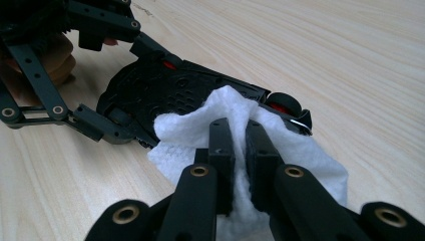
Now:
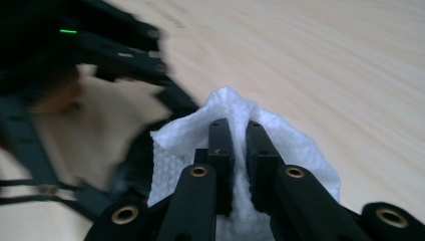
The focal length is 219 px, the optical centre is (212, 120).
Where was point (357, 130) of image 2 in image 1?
[299, 85]
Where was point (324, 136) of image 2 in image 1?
hidden
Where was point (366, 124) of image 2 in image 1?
[308, 79]
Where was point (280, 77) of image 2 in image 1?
[234, 48]
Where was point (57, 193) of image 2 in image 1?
moved
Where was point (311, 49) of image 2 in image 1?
[267, 20]
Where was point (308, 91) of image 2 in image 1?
[258, 57]
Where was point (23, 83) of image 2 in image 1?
moved
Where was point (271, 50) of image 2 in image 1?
[229, 25]
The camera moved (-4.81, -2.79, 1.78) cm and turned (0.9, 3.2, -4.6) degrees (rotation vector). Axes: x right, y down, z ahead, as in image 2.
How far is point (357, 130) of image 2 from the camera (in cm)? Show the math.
Match in image 1: (299, 85)
Lens distortion: small
Without the rotation = (299, 85) rotated by (-0.9, -3.2, 4.6) degrees = (287, 96)
Disparity in x = 287 − 357 = -70 px
Pixels from centre = 287 − 212 = 75 px
Depth = (focal length × move right − pixels from centre × move ahead) / disparity = (219 × (-4.81) − 75 × 1.78) / (-70) = (-1053.39 − 133.5) / (-70) = -1186.89 / (-70) = 17.0 cm
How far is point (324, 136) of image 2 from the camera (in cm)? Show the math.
Match in image 1: hidden, so can't triangulate
Depth by eye ≈ 16.6 cm
